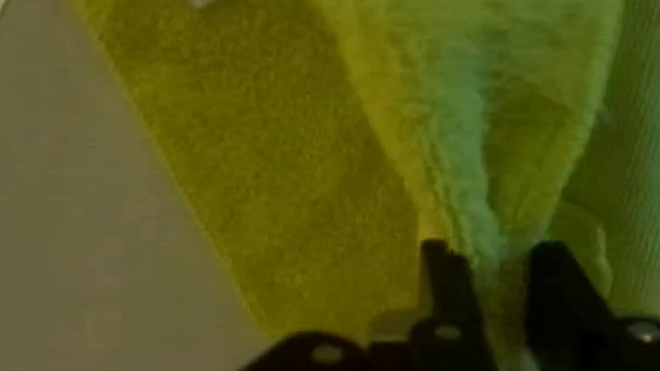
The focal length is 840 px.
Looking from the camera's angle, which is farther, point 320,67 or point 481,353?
point 320,67

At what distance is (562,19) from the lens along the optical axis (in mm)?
157

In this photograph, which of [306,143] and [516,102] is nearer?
[516,102]

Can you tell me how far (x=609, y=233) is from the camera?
0.785 ft

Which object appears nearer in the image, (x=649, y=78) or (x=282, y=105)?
(x=649, y=78)

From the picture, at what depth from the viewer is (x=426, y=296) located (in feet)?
0.490

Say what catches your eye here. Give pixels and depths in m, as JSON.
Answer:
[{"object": "towel", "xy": [250, 107], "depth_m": 0.262}]

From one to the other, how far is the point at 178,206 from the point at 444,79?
5.96 inches

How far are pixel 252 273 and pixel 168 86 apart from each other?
0.245ft

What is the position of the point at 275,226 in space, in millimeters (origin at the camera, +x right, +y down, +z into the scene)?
(-18, 14, 284)

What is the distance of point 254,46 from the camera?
0.821 feet

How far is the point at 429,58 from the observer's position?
157mm

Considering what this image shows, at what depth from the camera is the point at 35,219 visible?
0.298 meters

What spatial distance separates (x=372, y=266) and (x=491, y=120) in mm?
132

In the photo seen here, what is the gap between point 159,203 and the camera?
0.287 m

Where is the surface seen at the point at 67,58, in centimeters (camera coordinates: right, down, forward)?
(-8.1, -3.9, 26.2)

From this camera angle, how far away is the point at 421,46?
15.7 centimetres

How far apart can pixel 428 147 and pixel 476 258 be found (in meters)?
0.023
